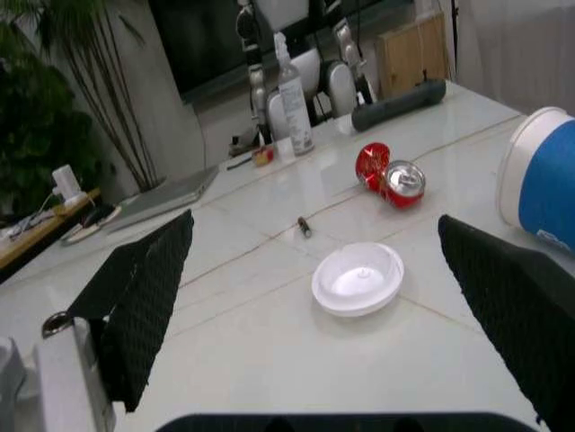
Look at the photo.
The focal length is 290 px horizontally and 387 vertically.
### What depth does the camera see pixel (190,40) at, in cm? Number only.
227.0

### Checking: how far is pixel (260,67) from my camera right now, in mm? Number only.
1053

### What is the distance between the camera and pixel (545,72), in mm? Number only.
1176

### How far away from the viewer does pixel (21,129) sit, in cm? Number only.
224.2

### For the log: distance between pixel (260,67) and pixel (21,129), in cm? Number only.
230.3

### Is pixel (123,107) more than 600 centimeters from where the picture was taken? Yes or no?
no

